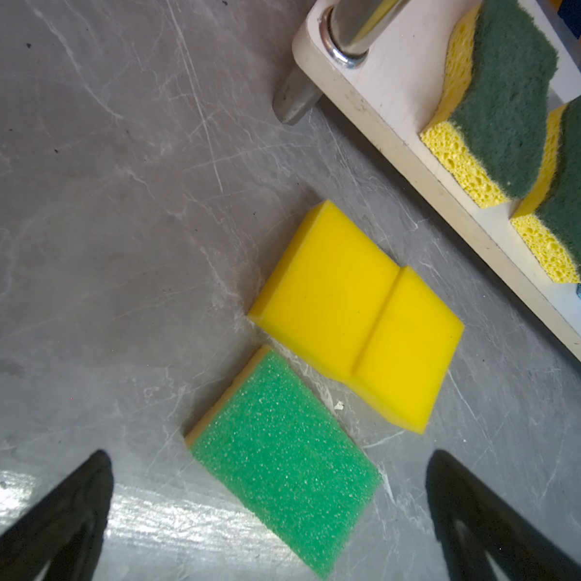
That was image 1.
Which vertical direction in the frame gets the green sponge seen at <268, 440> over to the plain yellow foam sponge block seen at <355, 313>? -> up
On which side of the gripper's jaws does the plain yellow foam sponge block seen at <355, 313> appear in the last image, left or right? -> right
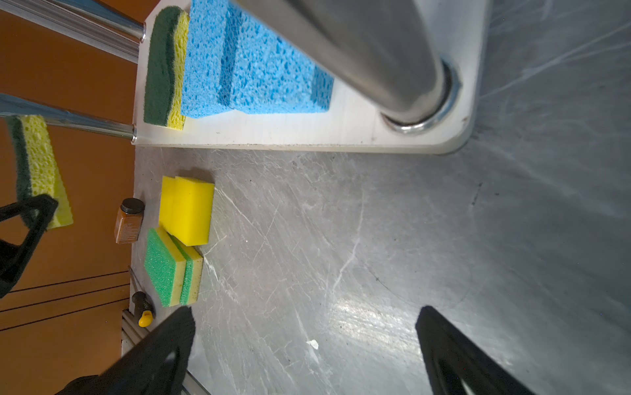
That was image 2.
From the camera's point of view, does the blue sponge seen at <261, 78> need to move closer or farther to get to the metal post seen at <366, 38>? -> closer
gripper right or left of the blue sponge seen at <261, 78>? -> right
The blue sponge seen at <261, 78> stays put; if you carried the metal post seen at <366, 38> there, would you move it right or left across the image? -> left
